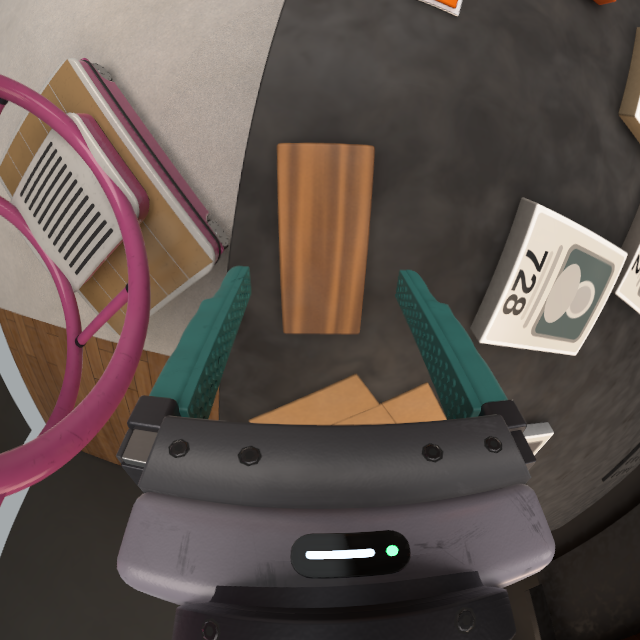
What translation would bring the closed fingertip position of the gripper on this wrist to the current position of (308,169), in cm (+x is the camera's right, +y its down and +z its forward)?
(-0.9, -7.1, 0.6)

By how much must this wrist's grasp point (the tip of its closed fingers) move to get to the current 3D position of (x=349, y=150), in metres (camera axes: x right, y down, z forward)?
(0.015, -0.081, 0.000)

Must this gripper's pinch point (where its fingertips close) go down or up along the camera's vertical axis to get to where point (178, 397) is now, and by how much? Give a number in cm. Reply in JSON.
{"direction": "down", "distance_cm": 4.3}

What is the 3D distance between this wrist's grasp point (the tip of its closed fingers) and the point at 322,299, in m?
0.06

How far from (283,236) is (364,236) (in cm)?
5.3

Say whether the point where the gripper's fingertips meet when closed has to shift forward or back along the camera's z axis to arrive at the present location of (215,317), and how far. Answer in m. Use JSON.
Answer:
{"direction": "back", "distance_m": 0.051}

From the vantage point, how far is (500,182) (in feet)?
0.59

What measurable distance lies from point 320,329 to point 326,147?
0.13 m

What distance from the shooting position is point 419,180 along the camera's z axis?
0.596 feet

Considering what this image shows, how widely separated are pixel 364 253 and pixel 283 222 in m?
0.06

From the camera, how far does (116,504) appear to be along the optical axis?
150.6 centimetres

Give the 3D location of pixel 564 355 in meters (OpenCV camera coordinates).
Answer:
(0.276, 0.040, 0.270)

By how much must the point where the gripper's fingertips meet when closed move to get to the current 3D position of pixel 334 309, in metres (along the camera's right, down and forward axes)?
(0.008, 0.014, 0.061)

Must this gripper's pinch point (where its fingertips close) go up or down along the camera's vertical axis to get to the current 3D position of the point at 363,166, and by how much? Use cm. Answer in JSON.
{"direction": "up", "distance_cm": 7.3}

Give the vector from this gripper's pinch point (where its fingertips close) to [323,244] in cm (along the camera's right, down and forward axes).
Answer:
(0.0, -2.9, 3.4)

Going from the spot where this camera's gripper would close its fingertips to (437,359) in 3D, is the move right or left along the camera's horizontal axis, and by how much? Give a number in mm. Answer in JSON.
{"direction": "right", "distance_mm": 42}

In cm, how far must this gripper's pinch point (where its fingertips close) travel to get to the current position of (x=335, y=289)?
5.3

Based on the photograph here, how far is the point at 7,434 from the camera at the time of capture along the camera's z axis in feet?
4.37

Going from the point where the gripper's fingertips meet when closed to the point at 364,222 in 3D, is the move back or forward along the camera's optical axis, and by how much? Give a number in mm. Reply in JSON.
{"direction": "forward", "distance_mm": 25}

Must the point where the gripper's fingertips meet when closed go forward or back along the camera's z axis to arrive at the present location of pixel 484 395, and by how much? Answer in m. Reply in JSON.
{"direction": "back", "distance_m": 0.084}
